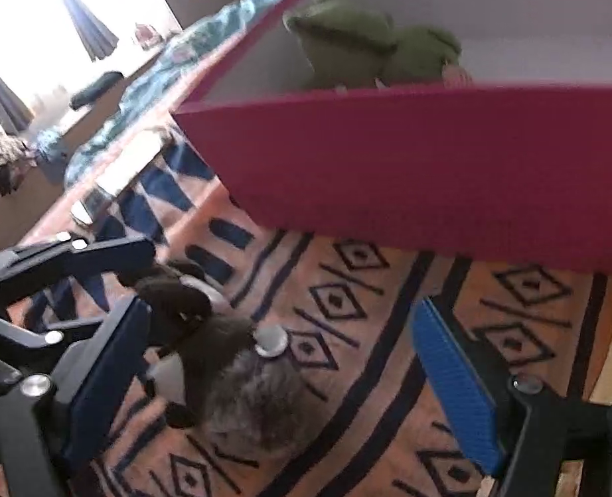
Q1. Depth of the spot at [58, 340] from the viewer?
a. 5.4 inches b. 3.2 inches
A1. a. 5.4 inches

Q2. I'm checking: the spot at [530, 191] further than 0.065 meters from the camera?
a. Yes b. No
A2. a. Yes

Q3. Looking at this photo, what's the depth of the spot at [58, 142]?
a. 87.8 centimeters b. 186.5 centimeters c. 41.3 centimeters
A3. b. 186.5 centimeters

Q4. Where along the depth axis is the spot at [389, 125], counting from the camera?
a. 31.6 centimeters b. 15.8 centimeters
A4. b. 15.8 centimeters

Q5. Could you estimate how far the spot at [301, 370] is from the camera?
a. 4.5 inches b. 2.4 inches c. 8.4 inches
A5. c. 8.4 inches

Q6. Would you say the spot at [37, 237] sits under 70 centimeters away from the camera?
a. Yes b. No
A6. a. Yes

